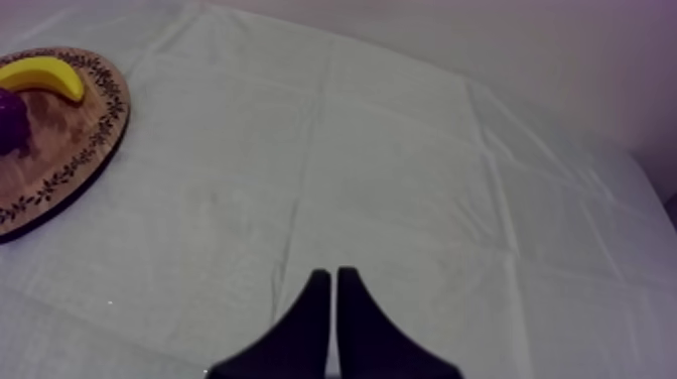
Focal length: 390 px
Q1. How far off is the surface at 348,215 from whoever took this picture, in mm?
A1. approximately 351 mm

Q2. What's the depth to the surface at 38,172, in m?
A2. approximately 0.281 m

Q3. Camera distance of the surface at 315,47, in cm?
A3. approximately 55.2 cm

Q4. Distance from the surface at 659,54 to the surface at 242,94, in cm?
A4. approximately 73.1 cm

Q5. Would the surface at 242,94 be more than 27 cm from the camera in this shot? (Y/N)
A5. Y

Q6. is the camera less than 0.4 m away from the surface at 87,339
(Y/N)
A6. Y

